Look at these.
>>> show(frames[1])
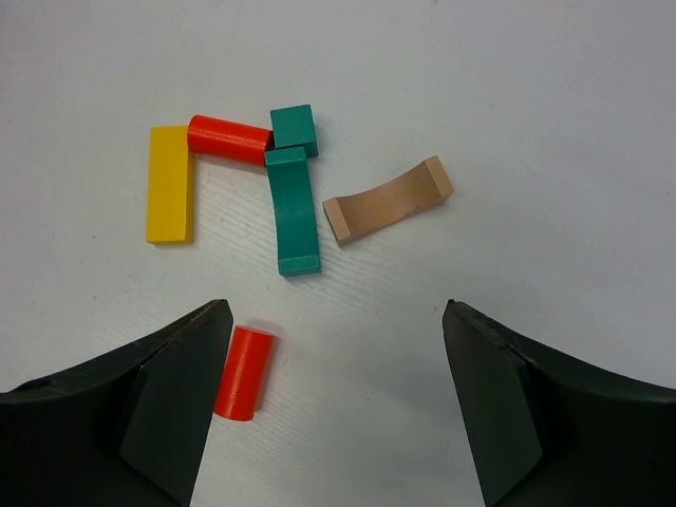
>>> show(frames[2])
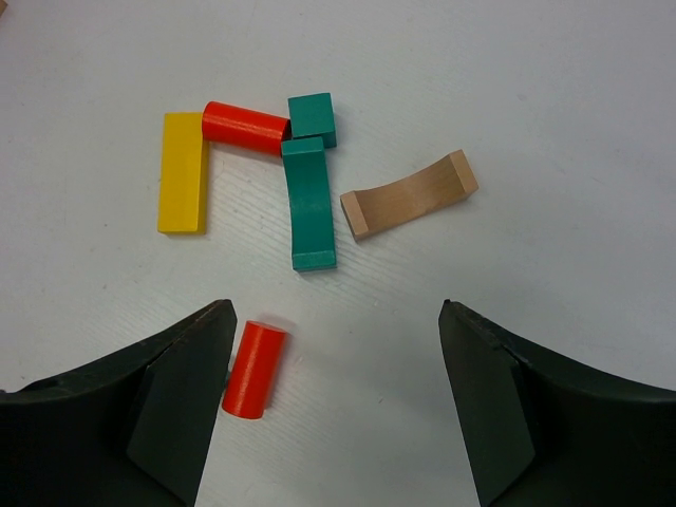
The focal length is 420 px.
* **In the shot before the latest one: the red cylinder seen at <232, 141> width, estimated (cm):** 2.1
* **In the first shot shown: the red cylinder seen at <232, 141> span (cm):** 5.1
